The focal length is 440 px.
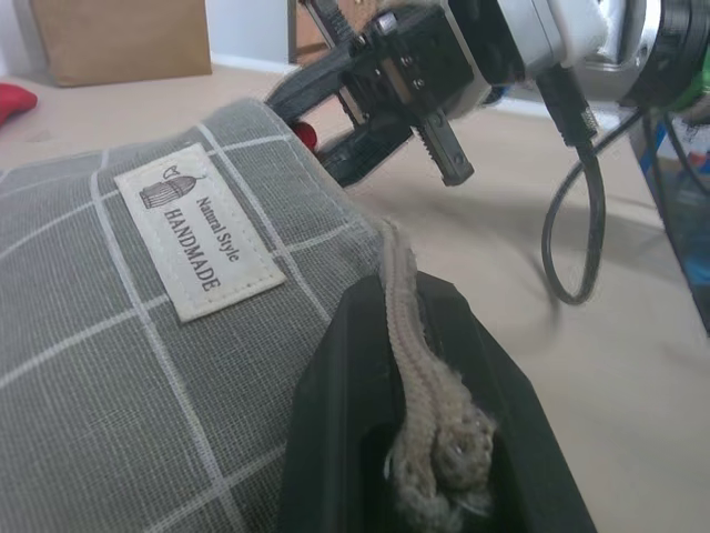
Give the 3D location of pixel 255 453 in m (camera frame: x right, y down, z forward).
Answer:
(-0.018, 0.035, 0.081)

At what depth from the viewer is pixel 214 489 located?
7.7 cm

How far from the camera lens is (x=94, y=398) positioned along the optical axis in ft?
0.28

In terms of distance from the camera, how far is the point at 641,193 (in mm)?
382

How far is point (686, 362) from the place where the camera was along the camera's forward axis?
207 millimetres

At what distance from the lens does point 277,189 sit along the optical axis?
118 mm

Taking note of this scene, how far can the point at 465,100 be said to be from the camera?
0.19 metres

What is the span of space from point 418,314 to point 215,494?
48 millimetres

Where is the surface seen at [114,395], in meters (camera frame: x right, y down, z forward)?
(-0.048, 0.026, 0.086)

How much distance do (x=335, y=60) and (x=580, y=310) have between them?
7.00 inches

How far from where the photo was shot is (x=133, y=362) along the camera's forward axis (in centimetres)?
9.0

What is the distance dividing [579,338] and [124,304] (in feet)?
0.67

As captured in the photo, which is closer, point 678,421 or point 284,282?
point 284,282

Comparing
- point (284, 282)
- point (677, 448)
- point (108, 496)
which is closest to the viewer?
point (108, 496)

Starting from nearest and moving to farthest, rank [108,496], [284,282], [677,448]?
[108,496], [284,282], [677,448]

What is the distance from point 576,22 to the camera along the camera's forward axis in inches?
5.68

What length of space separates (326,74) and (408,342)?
14.0 centimetres

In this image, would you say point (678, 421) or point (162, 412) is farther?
point (678, 421)

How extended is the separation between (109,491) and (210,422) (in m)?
0.02

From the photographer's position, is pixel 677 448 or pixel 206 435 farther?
pixel 677 448

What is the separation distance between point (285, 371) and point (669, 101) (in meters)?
0.27

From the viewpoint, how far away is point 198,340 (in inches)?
3.67

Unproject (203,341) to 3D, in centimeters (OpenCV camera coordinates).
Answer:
(-3.2, 1.7, 9.3)
